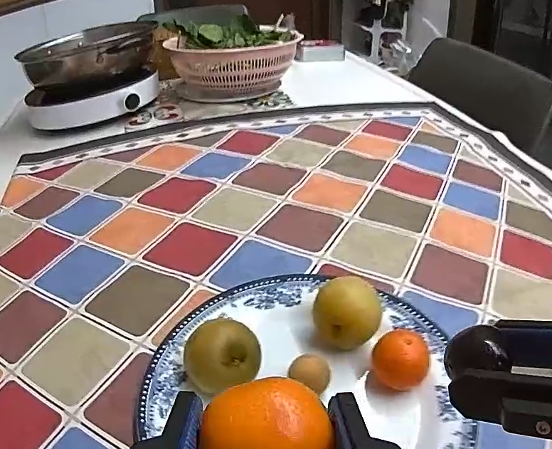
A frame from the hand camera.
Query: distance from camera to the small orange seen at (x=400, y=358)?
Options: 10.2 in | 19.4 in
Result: 10.2 in
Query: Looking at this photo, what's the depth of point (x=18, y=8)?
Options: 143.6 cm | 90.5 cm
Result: 143.6 cm
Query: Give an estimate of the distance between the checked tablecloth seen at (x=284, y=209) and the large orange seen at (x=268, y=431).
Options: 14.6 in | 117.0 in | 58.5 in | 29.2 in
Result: 14.6 in
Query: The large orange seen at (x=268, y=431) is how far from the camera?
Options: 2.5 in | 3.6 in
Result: 3.6 in
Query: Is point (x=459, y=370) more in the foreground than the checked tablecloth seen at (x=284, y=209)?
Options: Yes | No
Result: Yes
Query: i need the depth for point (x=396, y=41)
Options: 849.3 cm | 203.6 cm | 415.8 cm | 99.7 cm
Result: 203.6 cm
